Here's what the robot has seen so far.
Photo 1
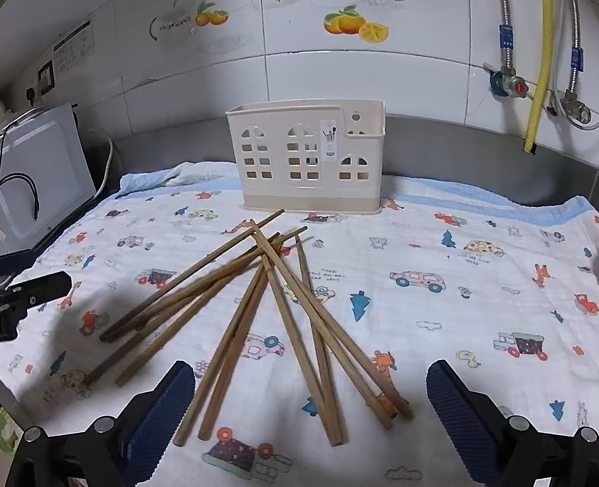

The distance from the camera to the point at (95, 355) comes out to 21.1 cm.
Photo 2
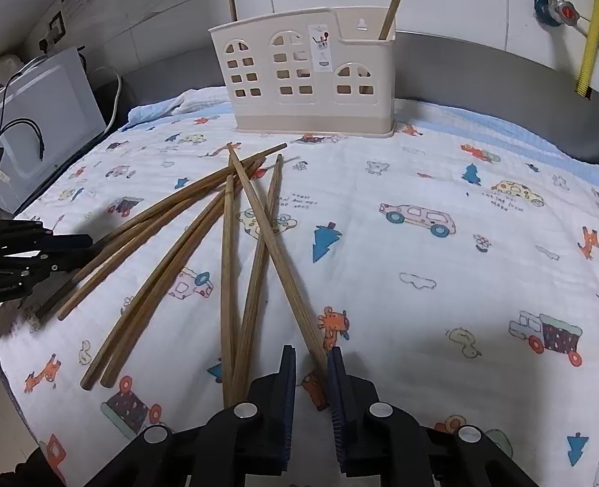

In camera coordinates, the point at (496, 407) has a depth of 9.8 cm.
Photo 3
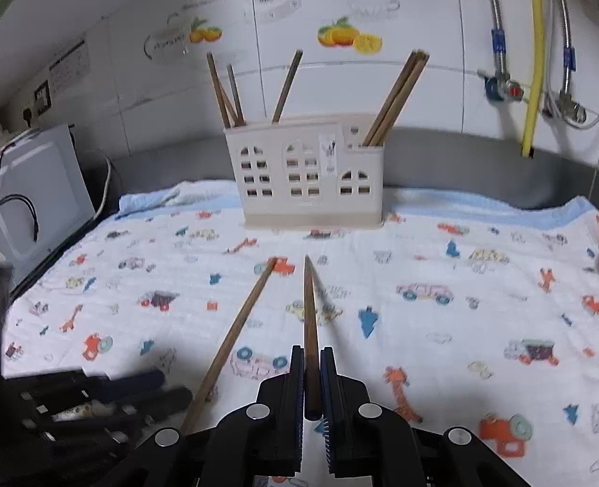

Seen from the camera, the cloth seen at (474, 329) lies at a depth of 21.2 cm.
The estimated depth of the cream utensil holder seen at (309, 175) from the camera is 34.9 cm.
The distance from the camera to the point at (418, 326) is 22.4 cm.
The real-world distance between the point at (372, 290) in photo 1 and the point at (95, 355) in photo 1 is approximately 27.1 cm.
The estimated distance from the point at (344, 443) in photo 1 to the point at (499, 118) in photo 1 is 51.4 cm.
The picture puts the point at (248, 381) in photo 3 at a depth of 19.8 cm.
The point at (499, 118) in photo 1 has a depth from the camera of 37.6 cm.
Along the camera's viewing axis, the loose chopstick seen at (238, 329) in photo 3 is 24.6 cm out.
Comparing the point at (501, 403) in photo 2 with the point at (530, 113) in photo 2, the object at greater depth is the point at (530, 113) in photo 2.
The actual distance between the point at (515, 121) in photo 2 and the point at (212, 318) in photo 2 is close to 43.2 cm.
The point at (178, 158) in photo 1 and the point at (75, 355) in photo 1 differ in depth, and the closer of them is the point at (75, 355) in photo 1.
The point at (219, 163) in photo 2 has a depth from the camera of 28.8 cm.
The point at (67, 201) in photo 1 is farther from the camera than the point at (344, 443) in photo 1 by 33.6 cm.
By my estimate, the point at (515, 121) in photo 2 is 29.7 cm from the camera.
